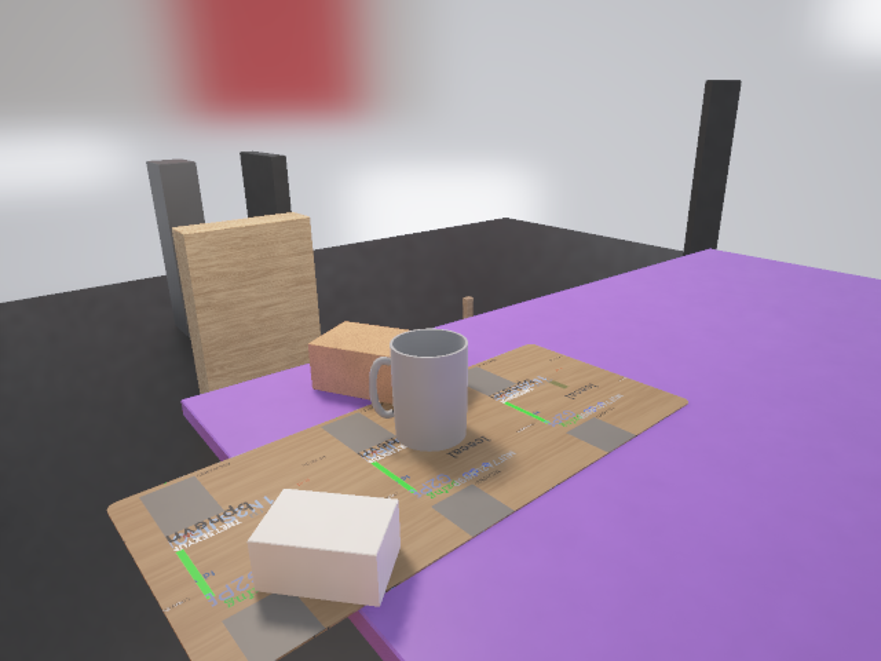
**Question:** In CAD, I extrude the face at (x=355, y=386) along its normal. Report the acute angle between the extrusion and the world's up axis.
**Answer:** roughly 90 degrees

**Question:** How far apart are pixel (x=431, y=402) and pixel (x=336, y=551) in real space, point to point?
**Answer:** roughly 9.7 inches

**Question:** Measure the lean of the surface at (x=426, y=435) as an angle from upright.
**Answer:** roughly 2 degrees

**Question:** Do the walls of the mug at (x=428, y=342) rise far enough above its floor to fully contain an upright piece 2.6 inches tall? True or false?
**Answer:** true

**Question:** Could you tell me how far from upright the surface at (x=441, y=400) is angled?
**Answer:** roughly 1 degree

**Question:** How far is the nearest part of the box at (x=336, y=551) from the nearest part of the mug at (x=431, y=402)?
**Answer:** roughly 6.6 inches

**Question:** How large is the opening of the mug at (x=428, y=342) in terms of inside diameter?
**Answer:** roughly 3.5 inches

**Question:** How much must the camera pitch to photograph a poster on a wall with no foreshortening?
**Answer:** roughly 21 degrees

